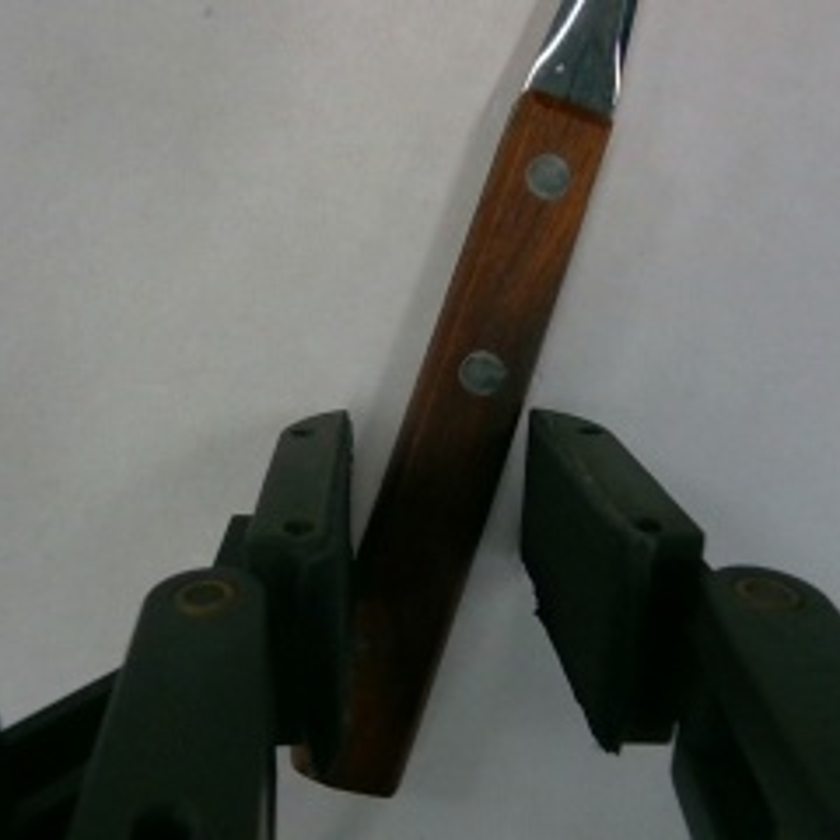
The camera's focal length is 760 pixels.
the wooden handle maximum length ... 0.092 metres
